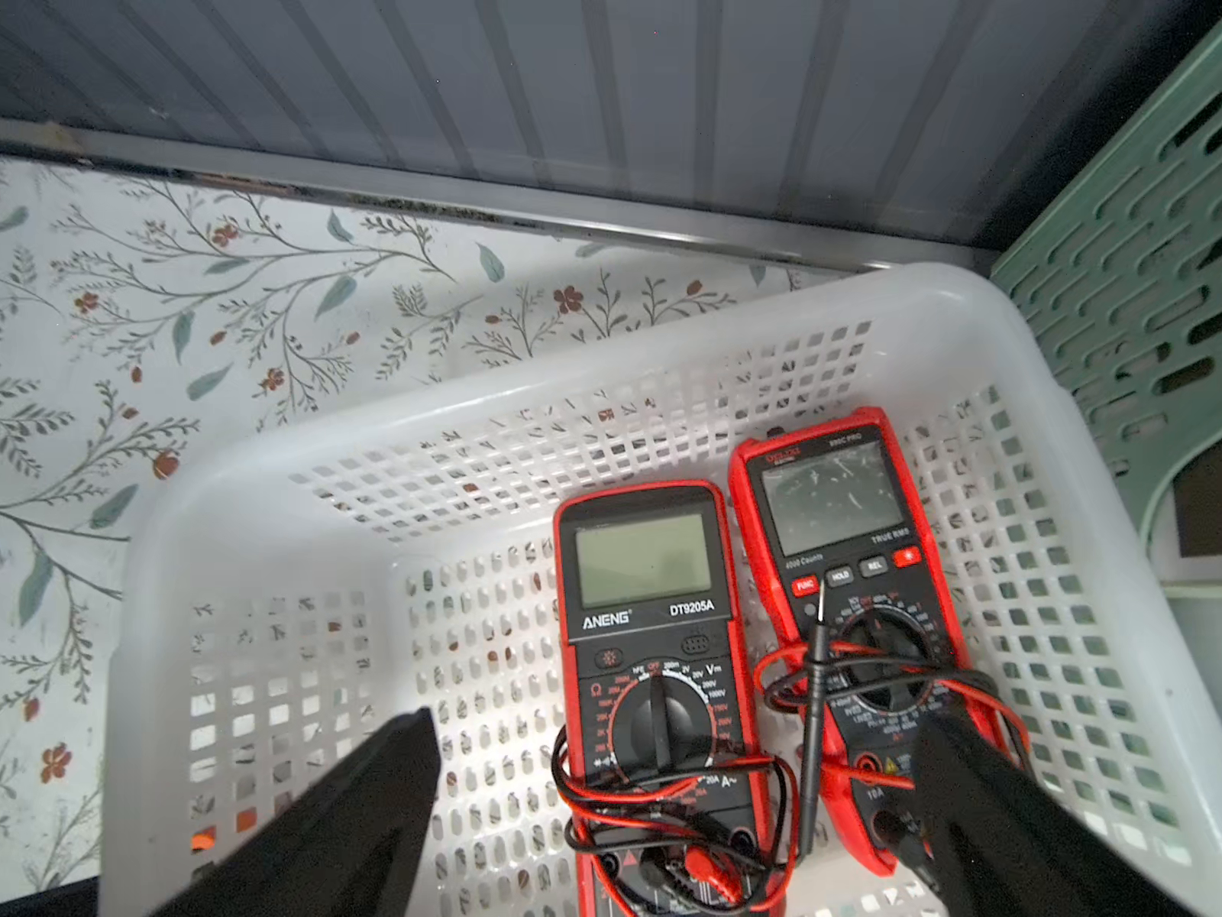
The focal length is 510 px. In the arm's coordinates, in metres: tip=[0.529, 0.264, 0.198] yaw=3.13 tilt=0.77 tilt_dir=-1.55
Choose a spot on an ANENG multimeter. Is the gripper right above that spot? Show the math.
ANENG multimeter: pixel (651, 634)
Spot straight below the gripper: (694, 675)
Error right in the picture ≈ -0.020 m
Error up in the picture ≈ 0.017 m
Picture right, in the arm's axes = (cos(yaw), sin(yaw)) = (cos(3.13), sin(3.13)) = (-1.000, 0.012)
Picture up, in the arm's axes = (-sin(yaw), cos(yaw)) = (-0.012, -1.000)
Move = error right × picture right + error up × picture up = -0.020 × (-1.000, 0.012) + 0.017 × (-0.012, -1.000) = (0.020, -0.017) m
Target = tip + move = (0.529, 0.264) + (0.020, -0.017) = (0.549, 0.247) m
Distance to move = √(0.020² + (-0.017)²) = 0.026 m
Lined up (within 0.02 m)? 0.026 ≥ 0.02, so no
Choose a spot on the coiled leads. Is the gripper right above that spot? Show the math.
Coiled leads: pixel (670, 807)
Spot straight below the gripper: (694, 675)
Error right in the picture ≈ -0.010 m
Error up in the picture ≈ -0.048 m
Picture right, in the arm's axes = (cos(yaw), sin(yaw)) = (cos(3.13), sin(3.13)) = (-1.000, 0.012)
Picture up, in the arm's axes = (-sin(yaw), cos(yaw)) = (-0.012, -1.000)
Move = error right × picture right + error up × picture up = -0.010 × (-1.000, 0.012) + (-0.048) × (-0.012, -1.000) = (0.011, 0.048) m
Target = tip + move = (0.529, 0.264) + (0.011, 0.048) = (0.540, 0.312) m
Distance to move = √(0.011² + 0.048²) = 0.049 m
Lined up (within 0.02 m)? 0.049 ≥ 0.02, so no
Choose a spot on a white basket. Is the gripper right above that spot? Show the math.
White basket: pixel (525, 381)
Spot straight below the gripper: (694, 675)
Error right in the picture ≈ -0.066 m
Error up in the picture ≈ 0.104 m
Picture right, in the arm's axes = (cos(yaw), sin(yaw)) = (cos(3.13), sin(3.13)) = (-1.000, 0.012)
Picture up, in the arm's axes = (-sin(yaw), cos(yaw)) = (-0.012, -1.000)
Move = error right × picture right + error up × picture up = -0.066 × (-1.000, 0.012) + 0.104 × (-0.012, -1.000) = (0.065, -0.105) m
Target = tip + move = (0.529, 0.264) + (0.065, -0.105) = (0.594, 0.159) m
Distance to move = √(0.065² + (-0.105)²) = 0.123 m
Lined up (within 0.02 m)? 0.123 ≥ 0.02, so no
